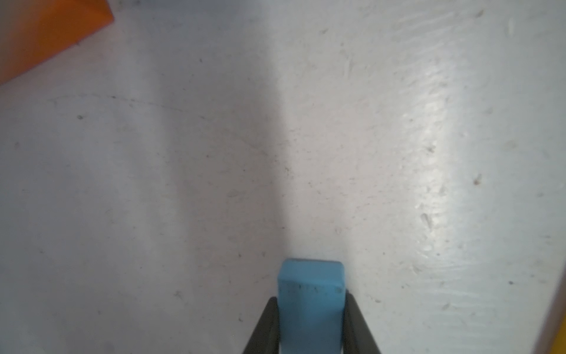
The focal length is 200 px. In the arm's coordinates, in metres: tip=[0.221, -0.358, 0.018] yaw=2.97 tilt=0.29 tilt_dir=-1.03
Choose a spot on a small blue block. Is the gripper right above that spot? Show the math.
Small blue block: at (311, 276)
Where the gripper would land: (298, 299)
Error right in the image ≈ 0.008 m
Error up in the image ≈ 0.021 m
Image right, in the arm's axes = (cos(yaw), sin(yaw)) = (cos(2.97), sin(2.97)) = (-0.985, 0.171)
Image up, in the arm's axes = (-sin(yaw), cos(yaw)) = (-0.171, -0.985)
Move = error right * image right + error up * image up = 0.008 * (-0.985, 0.171) + 0.021 * (-0.171, -0.985) = (-0.011, -0.019) m
Target = tip + move = (0.221, -0.358) + (-0.011, -0.019) = (0.210, -0.377) m
Distance to move = sqrt((-0.011)^2 + (-0.019)^2) = 0.022 m
Lined up (within 0.02 m)? 0.022 >= 0.02, so no
